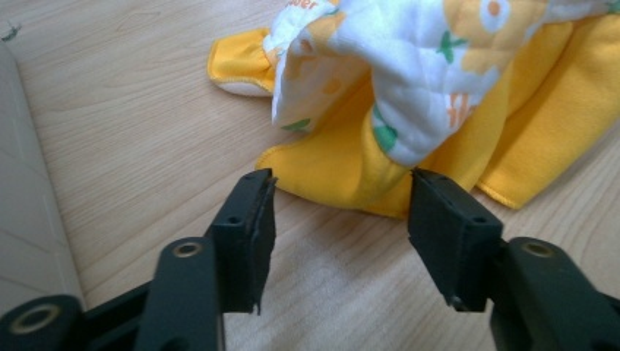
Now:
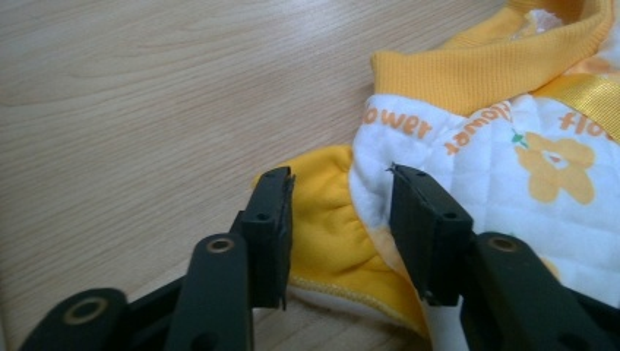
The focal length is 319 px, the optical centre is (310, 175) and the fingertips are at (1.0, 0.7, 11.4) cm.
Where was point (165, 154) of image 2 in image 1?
[177, 130]
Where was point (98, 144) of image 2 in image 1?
[127, 128]
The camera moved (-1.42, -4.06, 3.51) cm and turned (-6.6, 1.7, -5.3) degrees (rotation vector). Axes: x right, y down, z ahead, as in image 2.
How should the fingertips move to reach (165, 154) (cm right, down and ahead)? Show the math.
Match in image 1: (177, 130)
Lens distortion: small
Corrected for the turn = (177, 130) rotated by (6.6, -1.7, 5.3) degrees = (169, 78)
Shift in y = 78 − 154 = -76 px
Pixels from centre = 78 − 175 = -97 px
Depth = (focal length × move down − pixels from centre × move ahead) ÷ shift = (319 × (-4.06) − (-97) × 3.51) ÷ (-76) = (-1295.14 − (-340.47)) ÷ (-76) = -954.67 ÷ (-76) = 12.6 cm
Right of the camera = (x − centre x) × depth ÷ focal length = (165 − 310) × 12.6 ÷ 319 = -5.7 cm
Down from the camera = (y − centre y) × depth ÷ focal length = (154 − 175) × 12.6 ÷ 319 = -0.8 cm
From the fingertips = (right, down, depth) − fingertips = (-5.7, -0.8, 12.6) − (1.0, 0.7, 11.4) = (-6.7, -1.5, 1.2) cm
Is that point where the fingertips would close? no
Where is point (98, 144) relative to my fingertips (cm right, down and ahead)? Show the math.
Match in image 1: (127, 128)
Lens distortion: small
Corrected for the turn = (127, 128) rotated by (6.6, -1.7, 5.3) degrees = (116, 70)
Shift in y = 70 − 144 = -74 px
Pixels from centre = 70 − 175 = -105 px
Depth = (focal length × move down − pixels from centre × move ahead) ÷ shift = (319 × (-4.06) − (-105) × 3.51) ÷ (-74) = (-1295.14 − (-368.55)) ÷ (-74) = -926.59 ÷ (-74) = 12.5 cm
Right of the camera = (x − centre x) × depth ÷ focal length = (98 − 310) × 12.5 ÷ 319 = -8.3 cm
Down from the camera = (y − centre y) × depth ÷ focal length = (144 − 175) × 12.5 ÷ 319 = -1.2 cm
From the fingertips = (right, down, depth) − fingertips = (-8.3, -1.2, 12.5) − (1.0, 0.7, 11.4) = (-9.3, -1.9, 1.1) cm
Is that point where the fingertips would close? no
